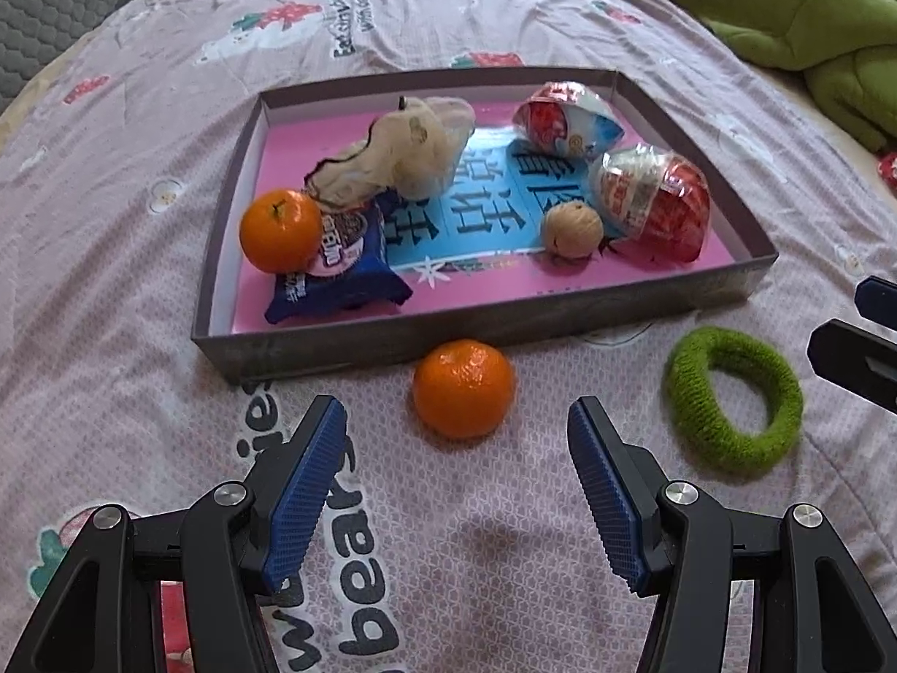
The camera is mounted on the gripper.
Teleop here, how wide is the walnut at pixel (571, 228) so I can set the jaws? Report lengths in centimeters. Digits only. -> 3.3
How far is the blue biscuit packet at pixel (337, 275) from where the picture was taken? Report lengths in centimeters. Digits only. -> 19.6
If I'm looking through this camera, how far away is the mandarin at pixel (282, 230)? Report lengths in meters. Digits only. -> 0.179
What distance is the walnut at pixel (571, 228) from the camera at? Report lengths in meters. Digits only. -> 0.220
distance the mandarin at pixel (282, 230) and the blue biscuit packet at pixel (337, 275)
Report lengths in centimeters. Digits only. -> 3.2
